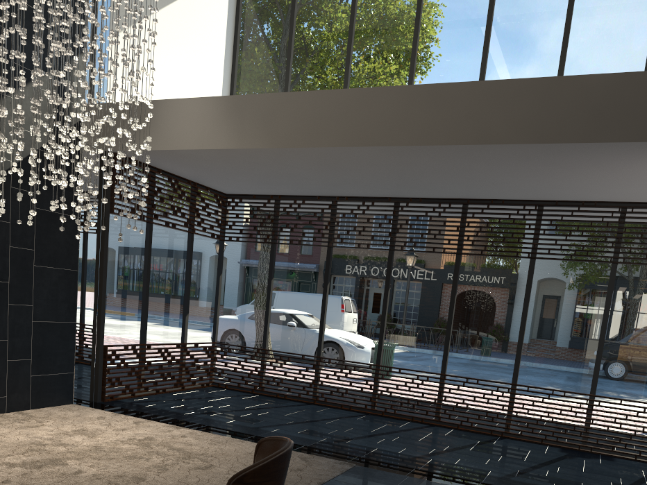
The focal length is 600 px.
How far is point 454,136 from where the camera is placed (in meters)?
5.39

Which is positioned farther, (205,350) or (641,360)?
(205,350)

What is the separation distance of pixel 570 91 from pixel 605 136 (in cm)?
44

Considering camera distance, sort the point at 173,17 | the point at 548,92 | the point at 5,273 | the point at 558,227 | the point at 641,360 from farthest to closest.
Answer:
the point at 173,17
the point at 558,227
the point at 641,360
the point at 5,273
the point at 548,92

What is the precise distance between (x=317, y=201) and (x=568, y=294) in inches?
135

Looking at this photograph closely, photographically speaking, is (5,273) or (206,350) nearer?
(5,273)

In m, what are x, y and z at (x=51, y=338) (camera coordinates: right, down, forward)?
(-2.86, 0.99, 6.23)

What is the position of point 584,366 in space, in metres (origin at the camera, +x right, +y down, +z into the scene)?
(3.00, 1.40, 6.77)

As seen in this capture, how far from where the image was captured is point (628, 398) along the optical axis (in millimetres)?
6526

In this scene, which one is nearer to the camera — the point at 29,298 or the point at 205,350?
the point at 29,298

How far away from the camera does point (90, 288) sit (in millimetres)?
6742

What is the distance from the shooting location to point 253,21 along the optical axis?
9208mm

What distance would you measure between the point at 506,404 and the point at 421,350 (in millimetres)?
1247

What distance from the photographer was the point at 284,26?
8991 mm

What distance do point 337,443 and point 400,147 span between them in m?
2.85

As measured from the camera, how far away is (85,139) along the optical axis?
17.9 feet

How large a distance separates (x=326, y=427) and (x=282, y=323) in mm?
2219

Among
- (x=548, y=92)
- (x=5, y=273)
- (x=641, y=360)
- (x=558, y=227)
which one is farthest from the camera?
(x=558, y=227)

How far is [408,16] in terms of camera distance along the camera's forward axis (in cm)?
826

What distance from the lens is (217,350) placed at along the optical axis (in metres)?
8.73

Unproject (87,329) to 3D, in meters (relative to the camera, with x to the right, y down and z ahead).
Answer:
(-2.65, 0.95, 6.68)

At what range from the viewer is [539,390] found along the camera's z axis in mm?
6915

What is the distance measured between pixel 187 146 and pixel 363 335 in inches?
126
